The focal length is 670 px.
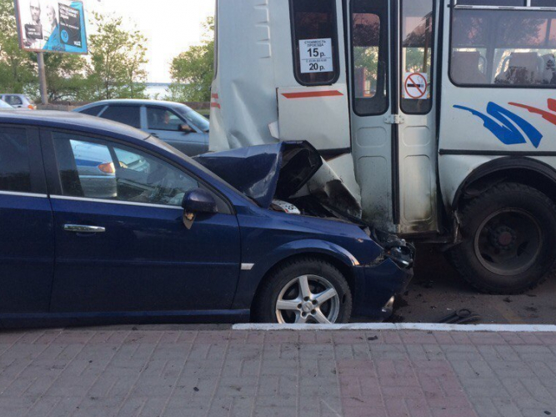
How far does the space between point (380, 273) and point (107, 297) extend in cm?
201

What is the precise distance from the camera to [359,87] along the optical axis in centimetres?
642

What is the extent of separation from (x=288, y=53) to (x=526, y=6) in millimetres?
2248

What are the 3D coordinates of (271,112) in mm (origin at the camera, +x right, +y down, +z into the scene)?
(-62, -910, 6393)

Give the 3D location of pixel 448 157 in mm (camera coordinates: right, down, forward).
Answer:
(1596, -481, 6278)

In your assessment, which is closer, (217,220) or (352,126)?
(217,220)

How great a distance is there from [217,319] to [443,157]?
2.70m

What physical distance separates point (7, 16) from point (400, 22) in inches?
1507

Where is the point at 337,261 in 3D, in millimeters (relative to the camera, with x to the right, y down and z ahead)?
(448, 400, 5085)

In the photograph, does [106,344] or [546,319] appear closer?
[106,344]

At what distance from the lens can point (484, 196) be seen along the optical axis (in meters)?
6.32

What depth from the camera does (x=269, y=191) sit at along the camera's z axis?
5.14m

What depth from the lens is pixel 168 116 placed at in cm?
1213

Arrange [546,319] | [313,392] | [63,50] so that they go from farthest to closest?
1. [63,50]
2. [546,319]
3. [313,392]

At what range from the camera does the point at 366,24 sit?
634 cm

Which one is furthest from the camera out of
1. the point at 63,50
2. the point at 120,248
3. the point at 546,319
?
the point at 63,50

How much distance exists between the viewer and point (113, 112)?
39.6ft

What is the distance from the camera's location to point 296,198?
6069mm

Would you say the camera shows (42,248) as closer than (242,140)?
Yes

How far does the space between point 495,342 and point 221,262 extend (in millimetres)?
2007

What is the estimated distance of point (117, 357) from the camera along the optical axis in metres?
4.44

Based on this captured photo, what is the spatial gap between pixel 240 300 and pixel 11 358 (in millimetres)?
1575

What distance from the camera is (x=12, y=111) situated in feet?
16.3
